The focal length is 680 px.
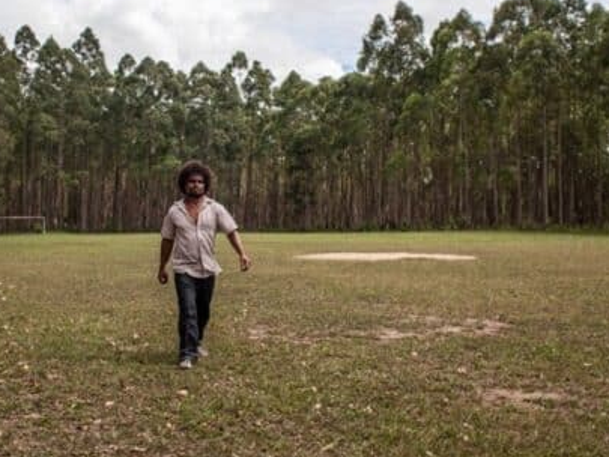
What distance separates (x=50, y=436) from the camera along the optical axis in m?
5.33

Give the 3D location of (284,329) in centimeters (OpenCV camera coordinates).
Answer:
(-31, 151, 1035)

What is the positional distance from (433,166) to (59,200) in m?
37.3

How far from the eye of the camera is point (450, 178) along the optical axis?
212 ft

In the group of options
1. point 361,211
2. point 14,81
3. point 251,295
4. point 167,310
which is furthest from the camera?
point 361,211

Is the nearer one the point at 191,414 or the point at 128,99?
the point at 191,414

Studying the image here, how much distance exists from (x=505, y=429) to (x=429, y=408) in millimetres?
726

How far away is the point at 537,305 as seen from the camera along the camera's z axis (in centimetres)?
1298

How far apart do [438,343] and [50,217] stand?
64646 mm

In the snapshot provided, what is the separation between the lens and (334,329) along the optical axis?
34.2 feet

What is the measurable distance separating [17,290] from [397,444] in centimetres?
1135

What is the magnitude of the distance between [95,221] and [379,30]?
3439 cm

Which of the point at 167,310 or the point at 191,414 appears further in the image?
the point at 167,310

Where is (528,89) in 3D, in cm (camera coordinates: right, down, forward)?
(1715, -1087, 5532)

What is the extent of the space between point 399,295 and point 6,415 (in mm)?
9749

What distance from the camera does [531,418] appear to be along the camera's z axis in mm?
6292

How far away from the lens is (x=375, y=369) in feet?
26.0

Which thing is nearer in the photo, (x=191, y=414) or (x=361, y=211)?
(x=191, y=414)

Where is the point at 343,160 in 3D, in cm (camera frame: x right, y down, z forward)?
(413, -754, 7561)

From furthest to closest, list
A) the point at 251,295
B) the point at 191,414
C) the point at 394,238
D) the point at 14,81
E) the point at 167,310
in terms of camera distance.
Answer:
the point at 14,81, the point at 394,238, the point at 251,295, the point at 167,310, the point at 191,414

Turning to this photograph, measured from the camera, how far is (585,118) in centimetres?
5474

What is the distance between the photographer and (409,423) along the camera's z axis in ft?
19.7

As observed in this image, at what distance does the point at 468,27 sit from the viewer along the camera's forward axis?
61009 mm
